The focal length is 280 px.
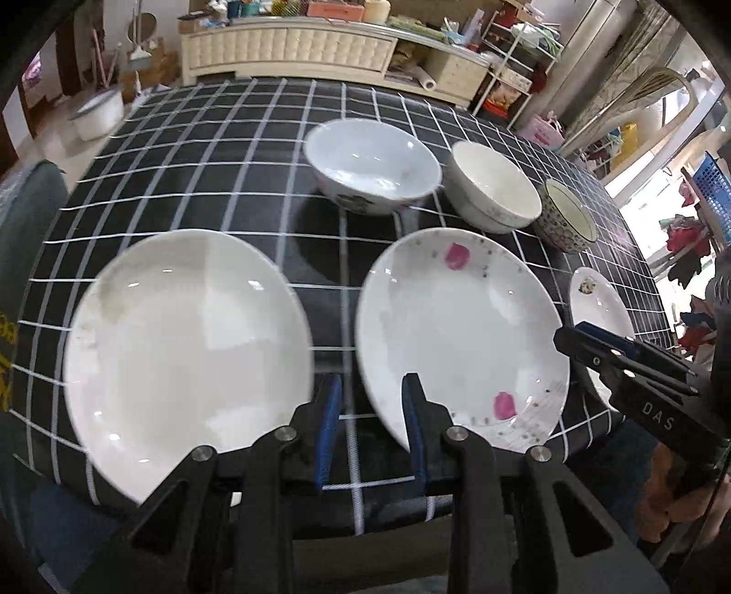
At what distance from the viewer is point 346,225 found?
232 mm

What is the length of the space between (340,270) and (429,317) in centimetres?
7.6

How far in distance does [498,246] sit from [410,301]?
97 mm

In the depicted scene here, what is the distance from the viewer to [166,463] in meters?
0.112

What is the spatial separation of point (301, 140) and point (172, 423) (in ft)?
0.970

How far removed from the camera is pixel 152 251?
14.5 centimetres

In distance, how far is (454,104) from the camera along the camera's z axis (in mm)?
1364

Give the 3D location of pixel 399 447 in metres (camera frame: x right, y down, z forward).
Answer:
(0.020, 0.093, 0.168)

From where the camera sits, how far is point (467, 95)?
4.225 ft

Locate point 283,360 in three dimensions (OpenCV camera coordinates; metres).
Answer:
(-0.051, 0.032, 0.156)

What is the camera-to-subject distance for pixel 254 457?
0.062 metres

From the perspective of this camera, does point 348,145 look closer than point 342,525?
No

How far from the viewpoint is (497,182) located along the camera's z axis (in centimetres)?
27.9

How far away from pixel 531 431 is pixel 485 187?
0.259 m

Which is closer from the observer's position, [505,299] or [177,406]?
[177,406]

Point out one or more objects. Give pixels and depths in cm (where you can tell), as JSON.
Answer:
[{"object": "pink-petal plate", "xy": [457, 333], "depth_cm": 20.9}, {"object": "patterned bowl", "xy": [566, 217]}, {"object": "teddy-bear plate", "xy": [599, 302], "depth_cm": 27.6}, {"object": "white bowl", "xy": [494, 187], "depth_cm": 28.2}, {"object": "bluish-white bowl", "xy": [372, 162], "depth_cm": 24.0}, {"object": "plain white plate", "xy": [183, 347], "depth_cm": 15.2}]

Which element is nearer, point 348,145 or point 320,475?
point 320,475

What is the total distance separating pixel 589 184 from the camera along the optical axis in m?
0.498
